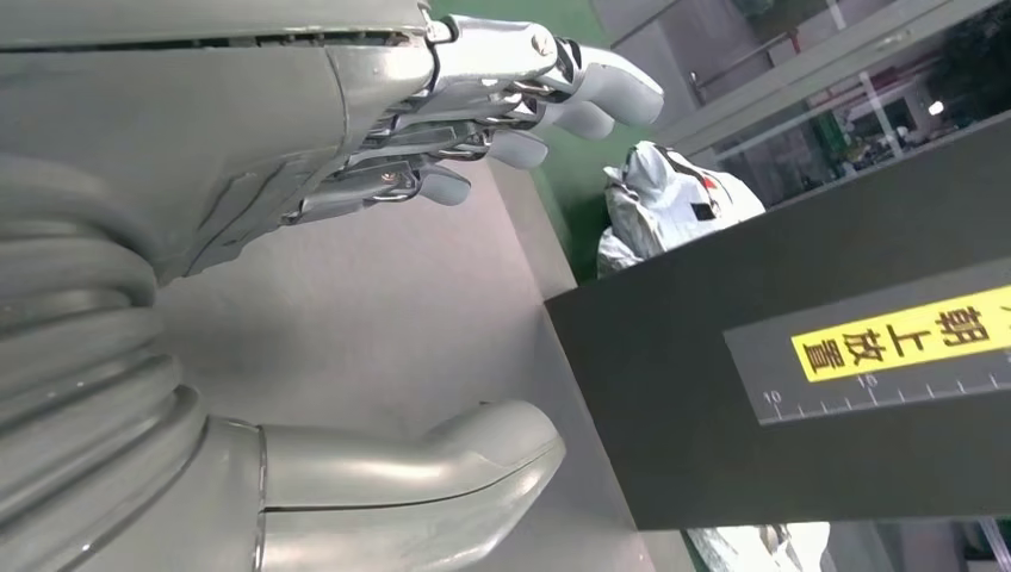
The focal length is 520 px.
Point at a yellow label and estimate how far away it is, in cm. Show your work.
Pixel: (960, 327)
Opposite edges: (900, 311), (912, 363)
Apparent size = √((912 − 900)² + (363 − 311)²) = 53 px
True size ≈ 2.3 cm
Depth = focal length × true size ÷ apparent size = 520 × 2.3 ÷ 53 = 22.6 cm
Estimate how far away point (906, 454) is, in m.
0.23
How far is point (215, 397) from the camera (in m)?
0.16
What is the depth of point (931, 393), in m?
0.22
